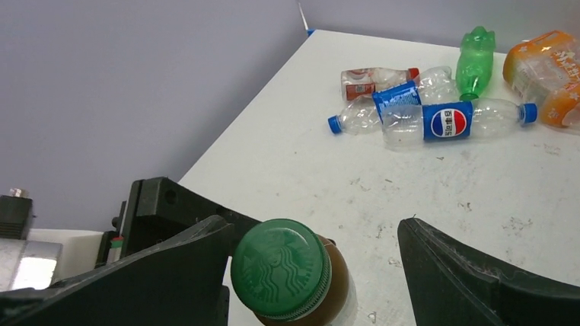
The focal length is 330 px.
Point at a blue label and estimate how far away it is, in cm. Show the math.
Position in the image: (447, 117)
Endpoints: (424, 122), (471, 118)
Span in the image = sqrt((471 - 424)**2 + (122 - 118)**2) = 47 px
Real span ~ 7.0 cm
Depth = focal length * real span / span in the image = 330 * 7.0 / 47 = 49.1 cm
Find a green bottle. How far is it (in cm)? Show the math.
Position in the image: (478, 41)
Endpoints: (458, 61), (491, 66)
Span in the image = sqrt((491 - 458)**2 + (66 - 61)**2) = 33 px
Real span ~ 5.5 cm
Depth = focal length * real span / span in the image = 330 * 5.5 / 33 = 55.0 cm
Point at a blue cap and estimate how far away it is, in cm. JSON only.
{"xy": [335, 123], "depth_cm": 61.5}
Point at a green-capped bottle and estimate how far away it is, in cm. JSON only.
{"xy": [290, 274], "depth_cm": 12.6}
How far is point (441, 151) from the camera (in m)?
0.546
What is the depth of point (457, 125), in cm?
51.6
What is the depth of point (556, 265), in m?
0.404
